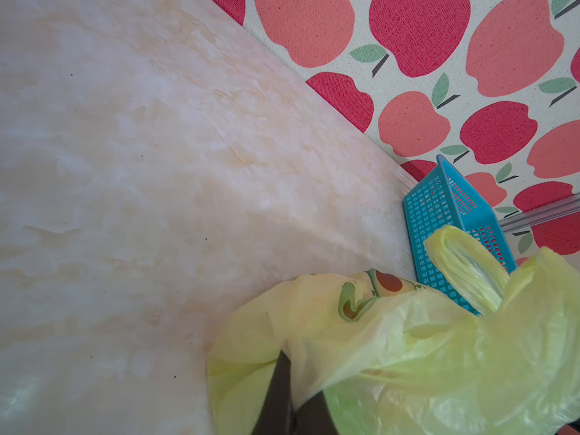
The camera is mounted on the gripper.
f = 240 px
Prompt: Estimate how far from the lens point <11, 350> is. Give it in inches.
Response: 5.4 inches.

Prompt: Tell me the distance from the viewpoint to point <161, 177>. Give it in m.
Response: 0.224 meters.

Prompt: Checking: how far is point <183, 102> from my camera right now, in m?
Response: 0.271 meters.

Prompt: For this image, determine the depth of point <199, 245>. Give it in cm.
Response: 22.2 centimeters.

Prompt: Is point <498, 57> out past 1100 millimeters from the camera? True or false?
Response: False.

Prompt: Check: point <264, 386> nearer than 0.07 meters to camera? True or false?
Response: False.

